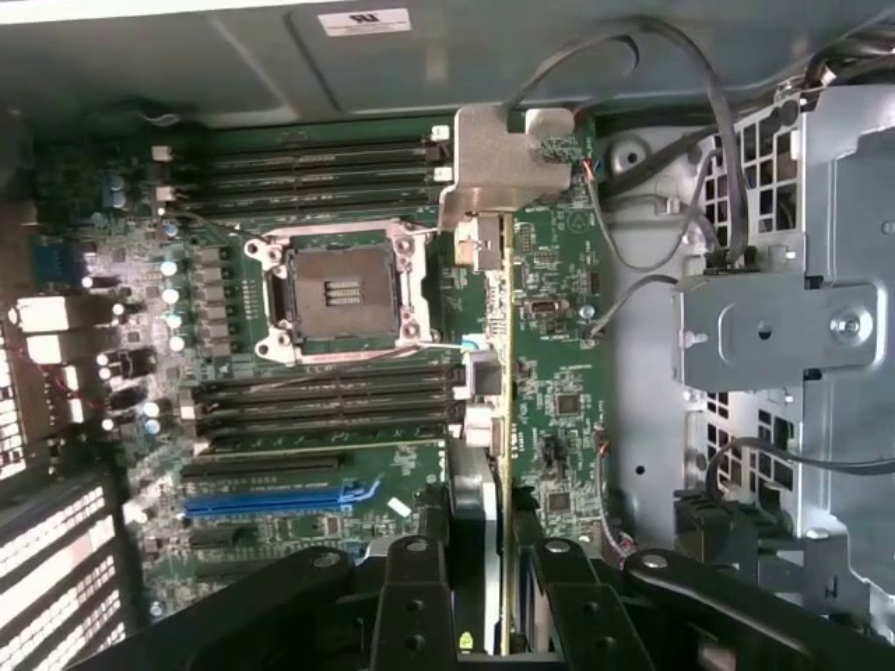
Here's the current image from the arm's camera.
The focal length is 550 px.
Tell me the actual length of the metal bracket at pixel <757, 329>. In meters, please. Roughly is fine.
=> Roughly 0.09 m.
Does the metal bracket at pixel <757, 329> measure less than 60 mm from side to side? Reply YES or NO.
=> YES
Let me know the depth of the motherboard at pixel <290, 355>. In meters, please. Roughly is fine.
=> 0.31 m or so.
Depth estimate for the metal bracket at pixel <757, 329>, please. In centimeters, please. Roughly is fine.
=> Depth: 23 cm.
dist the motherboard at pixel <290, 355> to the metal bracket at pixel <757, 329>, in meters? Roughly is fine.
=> About 0.23 m, straight-line.
